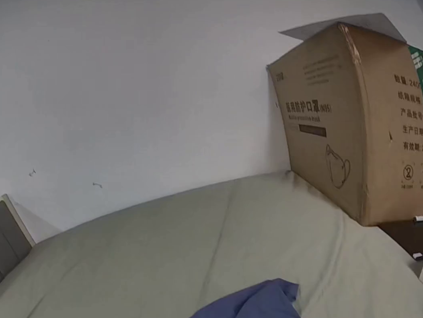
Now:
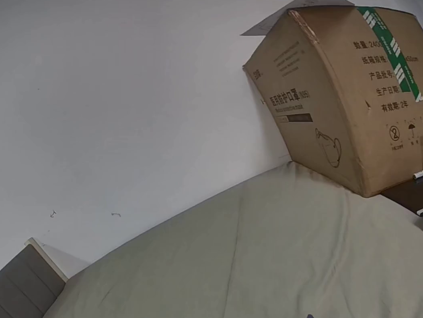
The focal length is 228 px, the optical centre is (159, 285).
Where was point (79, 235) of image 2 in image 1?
[55, 200]
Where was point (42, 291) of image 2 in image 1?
[6, 252]
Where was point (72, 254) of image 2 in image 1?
[44, 218]
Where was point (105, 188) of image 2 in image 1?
[93, 155]
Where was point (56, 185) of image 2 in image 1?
[42, 143]
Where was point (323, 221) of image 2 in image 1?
[316, 239]
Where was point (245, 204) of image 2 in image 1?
[235, 202]
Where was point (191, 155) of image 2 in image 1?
[189, 140]
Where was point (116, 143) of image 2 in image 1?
[115, 111]
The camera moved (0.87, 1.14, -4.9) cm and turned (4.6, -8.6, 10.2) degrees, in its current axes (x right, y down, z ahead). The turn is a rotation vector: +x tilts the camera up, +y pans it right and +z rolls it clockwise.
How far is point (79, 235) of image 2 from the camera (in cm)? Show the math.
Same point in image 1: (55, 200)
Lens distortion: too large to triangulate
Depth ≈ 130.3 cm
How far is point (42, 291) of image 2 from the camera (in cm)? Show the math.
Same point in image 1: (6, 252)
Lens distortion: too large to triangulate
Depth ≈ 126.6 cm
